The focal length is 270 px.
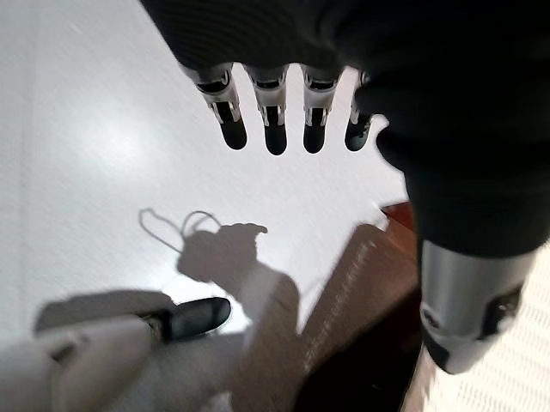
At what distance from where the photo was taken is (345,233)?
58.5cm

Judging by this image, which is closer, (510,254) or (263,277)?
(510,254)

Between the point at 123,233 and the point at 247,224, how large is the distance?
21.8cm

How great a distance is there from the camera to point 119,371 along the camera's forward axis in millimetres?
287

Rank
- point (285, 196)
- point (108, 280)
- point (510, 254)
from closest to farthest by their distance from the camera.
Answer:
1. point (510, 254)
2. point (108, 280)
3. point (285, 196)

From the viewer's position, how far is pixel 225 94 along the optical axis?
135mm

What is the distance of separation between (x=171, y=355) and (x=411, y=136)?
0.525 meters

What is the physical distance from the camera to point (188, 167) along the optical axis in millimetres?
525

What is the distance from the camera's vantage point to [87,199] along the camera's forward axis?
0.468 metres

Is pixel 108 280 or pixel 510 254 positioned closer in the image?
pixel 510 254

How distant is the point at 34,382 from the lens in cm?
20.9

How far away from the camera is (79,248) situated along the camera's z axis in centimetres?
45.1

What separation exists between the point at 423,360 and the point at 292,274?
0.329 meters

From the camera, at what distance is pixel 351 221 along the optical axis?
1.954 feet

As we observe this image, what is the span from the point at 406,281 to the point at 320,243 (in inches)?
8.38

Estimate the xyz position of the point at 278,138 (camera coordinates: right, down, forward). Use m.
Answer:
(-0.002, -0.057, 0.185)

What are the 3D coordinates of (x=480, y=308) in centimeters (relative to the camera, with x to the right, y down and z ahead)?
(5.6, 2.5, 7.6)

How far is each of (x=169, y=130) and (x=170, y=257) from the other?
25.0cm

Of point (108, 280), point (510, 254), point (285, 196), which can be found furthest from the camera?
point (285, 196)

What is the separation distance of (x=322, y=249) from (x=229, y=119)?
43.8 centimetres

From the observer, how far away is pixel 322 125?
18.2 centimetres

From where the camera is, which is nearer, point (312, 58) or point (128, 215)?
point (312, 58)

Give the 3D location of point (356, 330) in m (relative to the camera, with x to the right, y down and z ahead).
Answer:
(0.150, 0.217, 0.540)
